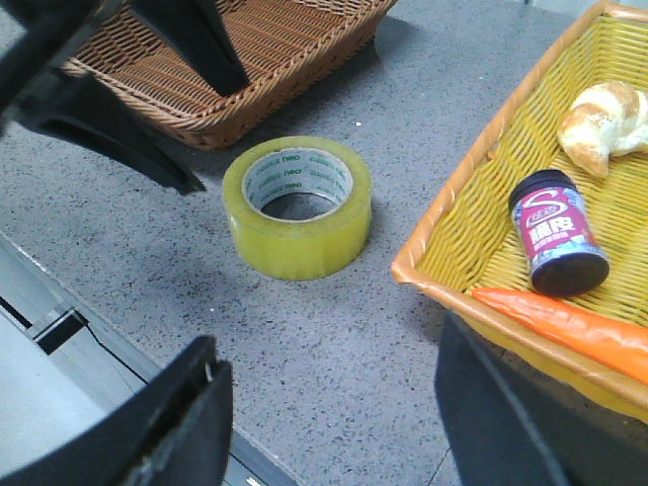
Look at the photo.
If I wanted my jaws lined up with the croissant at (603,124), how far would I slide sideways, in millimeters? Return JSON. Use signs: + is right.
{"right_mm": 221}
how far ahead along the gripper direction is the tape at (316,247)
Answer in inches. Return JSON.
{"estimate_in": 8.7}
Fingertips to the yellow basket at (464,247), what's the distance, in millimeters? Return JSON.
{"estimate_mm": 244}
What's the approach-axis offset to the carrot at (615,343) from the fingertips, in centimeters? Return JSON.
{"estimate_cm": 14.7}
